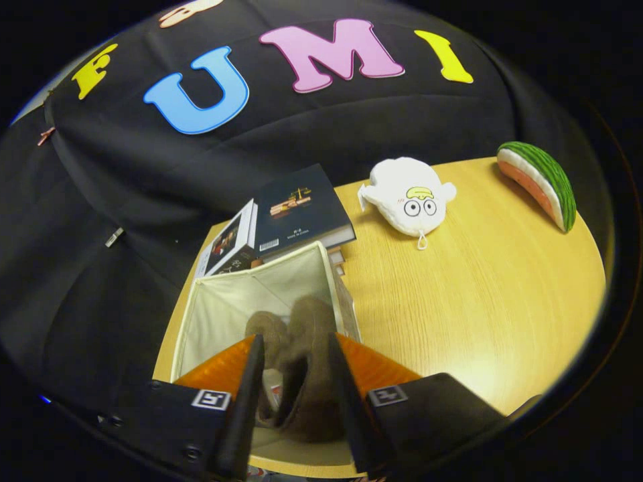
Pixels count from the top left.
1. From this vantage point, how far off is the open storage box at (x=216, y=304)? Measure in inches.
The open storage box at (x=216, y=304) sits about 11.4 inches away.
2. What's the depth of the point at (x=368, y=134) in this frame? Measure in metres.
Estimated at 0.597 metres.
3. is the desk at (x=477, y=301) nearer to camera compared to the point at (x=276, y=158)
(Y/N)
Y
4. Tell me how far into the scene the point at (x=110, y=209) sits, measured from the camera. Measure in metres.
The camera is 0.548 metres from the point at (x=110, y=209).
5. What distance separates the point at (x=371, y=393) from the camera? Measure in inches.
Looks like 2.6 inches.
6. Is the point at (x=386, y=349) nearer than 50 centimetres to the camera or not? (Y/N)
Y
